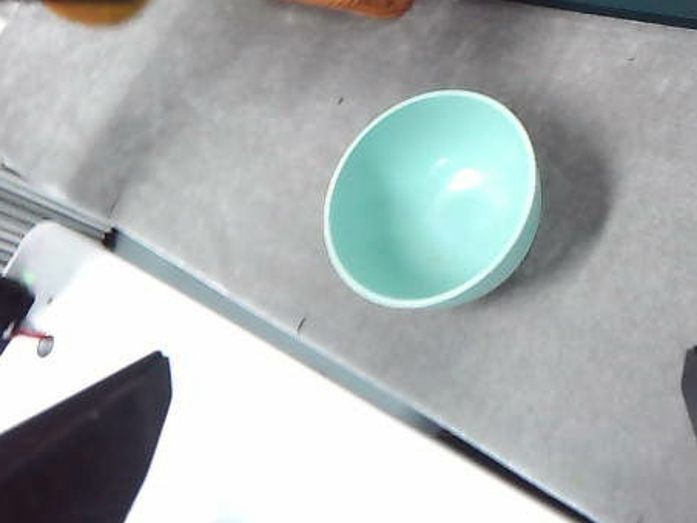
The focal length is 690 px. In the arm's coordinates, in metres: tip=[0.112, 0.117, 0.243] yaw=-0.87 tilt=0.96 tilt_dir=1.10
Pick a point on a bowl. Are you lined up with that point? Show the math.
Bowl: at (429, 198)
Spot straight below the gripper: (683, 491)
Error right in the image ~ -0.114 m
Error up in the image ~ 0.161 m
Image right, in the arm's axes = (cos(yaw), sin(yaw)) = (cos(-0.87), sin(-0.87)) = (0.645, -0.764)
Image up, in the arm's axes = (-sin(yaw), cos(yaw)) = (0.764, 0.645)
Move = error right * image right + error up * image up = -0.114 * (0.645, -0.764) + 0.161 * (0.764, 0.645) = (0.049, 0.191) m
New position = tip + move = (0.112, 0.117) + (0.049, 0.191) = (0.161, 0.308) m
Distance to move = sqrt(0.049**2 + 0.191**2) = 0.197 m
Lined up (within 0.02 m)? 0.197 >= 0.02, so no
